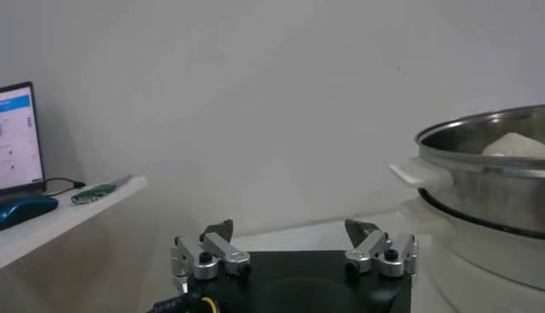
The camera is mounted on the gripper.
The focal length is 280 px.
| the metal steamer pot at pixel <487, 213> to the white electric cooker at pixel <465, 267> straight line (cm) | 8 |
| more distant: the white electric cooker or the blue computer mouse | blue computer mouse |
